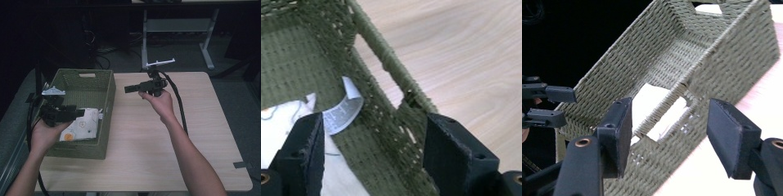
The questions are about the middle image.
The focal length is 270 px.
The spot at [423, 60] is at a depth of 38 centimeters.
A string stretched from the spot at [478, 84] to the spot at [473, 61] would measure 4 centimeters.
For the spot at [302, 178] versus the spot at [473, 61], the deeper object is the spot at [473, 61].
